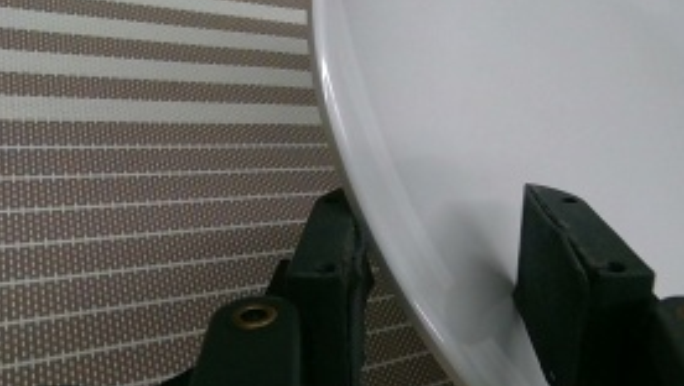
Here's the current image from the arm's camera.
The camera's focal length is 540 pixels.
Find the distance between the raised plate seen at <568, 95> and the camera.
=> 152 millimetres
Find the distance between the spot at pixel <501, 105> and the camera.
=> 132 millimetres
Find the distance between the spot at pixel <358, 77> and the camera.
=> 106 millimetres
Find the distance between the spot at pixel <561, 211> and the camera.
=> 85 millimetres
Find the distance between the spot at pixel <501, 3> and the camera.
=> 151 millimetres
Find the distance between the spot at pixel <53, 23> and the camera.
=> 232 millimetres
